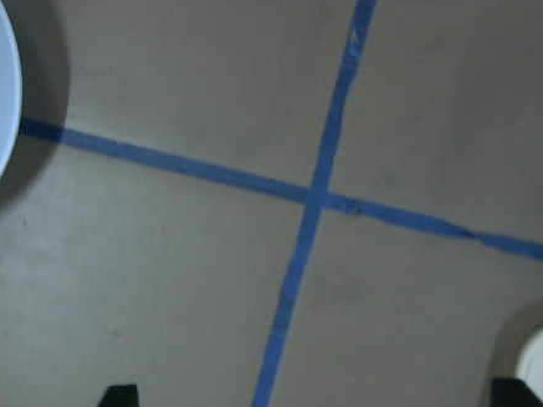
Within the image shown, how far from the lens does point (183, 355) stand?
34.6 centimetres

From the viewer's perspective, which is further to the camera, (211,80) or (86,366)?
(86,366)

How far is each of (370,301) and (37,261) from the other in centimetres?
19.6

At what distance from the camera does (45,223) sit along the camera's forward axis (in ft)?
1.11

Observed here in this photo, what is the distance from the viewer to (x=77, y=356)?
348 millimetres

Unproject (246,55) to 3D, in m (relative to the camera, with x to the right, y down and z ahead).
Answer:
(-0.014, -0.082, 0.319)

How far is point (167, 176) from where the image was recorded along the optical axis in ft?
1.08

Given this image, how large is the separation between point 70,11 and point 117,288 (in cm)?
16.0

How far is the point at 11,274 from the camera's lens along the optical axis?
0.34 meters

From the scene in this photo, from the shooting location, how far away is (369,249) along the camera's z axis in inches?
13.13

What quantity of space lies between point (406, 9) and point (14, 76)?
0.21 meters

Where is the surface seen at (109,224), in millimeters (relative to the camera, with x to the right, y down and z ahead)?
(-94, 12, 336)

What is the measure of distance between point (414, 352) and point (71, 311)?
20.4cm

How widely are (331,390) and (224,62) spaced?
0.20 metres

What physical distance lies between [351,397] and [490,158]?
6.33 inches

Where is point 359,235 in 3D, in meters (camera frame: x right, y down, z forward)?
(0.051, 0.018, 0.333)

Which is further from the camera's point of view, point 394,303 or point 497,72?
point 394,303

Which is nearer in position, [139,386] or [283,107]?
[283,107]

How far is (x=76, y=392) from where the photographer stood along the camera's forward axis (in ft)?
1.16

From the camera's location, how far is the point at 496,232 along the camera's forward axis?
330 millimetres

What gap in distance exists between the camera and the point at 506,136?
322mm
